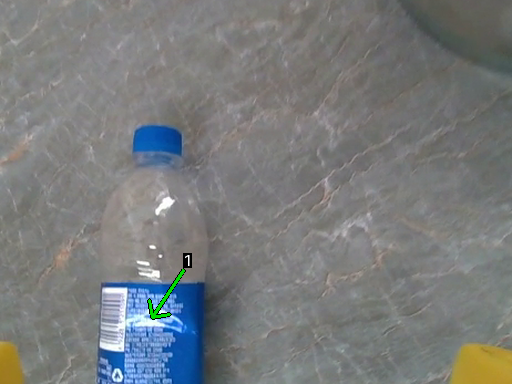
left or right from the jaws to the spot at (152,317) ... Left.
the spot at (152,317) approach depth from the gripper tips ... 10.7 cm.
